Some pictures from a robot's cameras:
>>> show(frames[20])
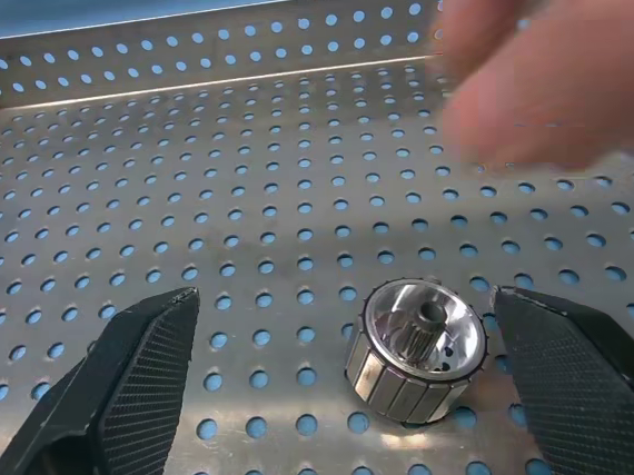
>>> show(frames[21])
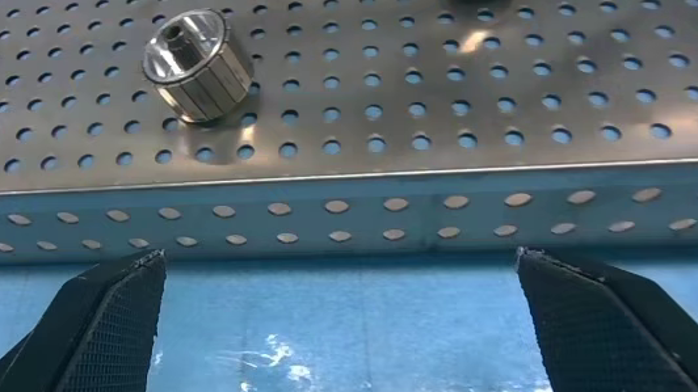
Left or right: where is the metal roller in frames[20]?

right

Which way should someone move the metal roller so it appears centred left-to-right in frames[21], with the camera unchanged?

right

